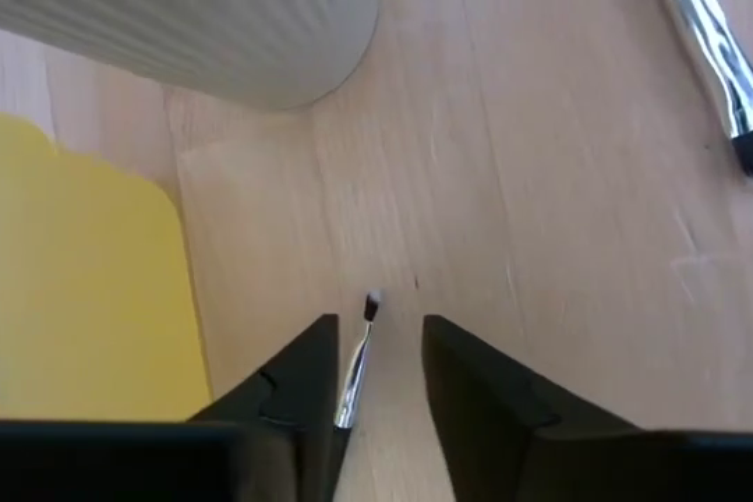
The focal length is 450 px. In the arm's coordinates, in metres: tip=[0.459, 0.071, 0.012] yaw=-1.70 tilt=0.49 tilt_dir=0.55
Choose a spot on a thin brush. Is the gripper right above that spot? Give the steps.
Thin brush: at (359, 366)
Where the gripper would land: (391, 326)
Offset right in the image ≈ -0.009 m
Offset up in the image ≈ -0.011 m
Image right, in the arm's axes = (cos(yaw), sin(yaw)) = (cos(-1.70), sin(-1.70)) = (-0.129, -0.992)
Image up, in the arm's axes = (-sin(yaw), cos(yaw)) = (0.992, -0.129)
Move = offset right × image right + offset up × image up = -0.009 × (-0.129, -0.992) + (-0.011) × (0.992, -0.129) = (-0.010, 0.010) m
Goal = tip + move = (0.459, 0.071) + (-0.010, 0.010) = (0.449, 0.081) m
Distance to move = √((-0.010)² + 0.010²) = 0.014 m
Lined up (within 0.02 m)? 0.014 < 0.02, so yes
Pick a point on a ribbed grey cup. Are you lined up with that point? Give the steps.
Ribbed grey cup: at (195, 41)
Where the gripper would land: (391, 326)
Offset right in the image ≈ -0.018 m
Offset up in the image ≈ 0.053 m
Image right, in the arm's axes = (cos(yaw), sin(yaw)) = (cos(-1.70), sin(-1.70)) = (-0.129, -0.992)
Image up, in the arm's axes = (-sin(yaw), cos(yaw)) = (0.992, -0.129)
Move = offset right × image right + offset up × image up = -0.018 × (-0.129, -0.992) + 0.053 × (0.992, -0.129) = (0.055, 0.011) m
Goal = tip + move = (0.459, 0.071) + (0.055, 0.011) = (0.514, 0.082) m
Distance to move = √(0.055² + 0.011²) = 0.056 m
Lined up (within 0.02 m)? 0.056 ≥ 0.02, so no
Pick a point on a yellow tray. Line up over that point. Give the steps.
Yellow tray: at (56, 279)
Where the gripper would land: (391, 326)
Offset right in the image ≈ -0.054 m
Offset up in the image ≈ 0.014 m
Image right, in the arm's axes = (cos(yaw), sin(yaw)) = (cos(-1.70), sin(-1.70)) = (-0.129, -0.992)
Image up, in the arm's axes = (-sin(yaw), cos(yaw)) = (0.992, -0.129)
Move = offset right × image right + offset up × image up = -0.054 × (-0.129, -0.992) + 0.014 × (0.992, -0.129) = (0.021, 0.052) m
Goal = tip + move = (0.459, 0.071) + (0.021, 0.052) = (0.480, 0.123) m
Distance to move = √(0.021² + 0.052²) = 0.056 m
Lined up before the move (within 0.02 m)? 0.056 ≥ 0.02, so no
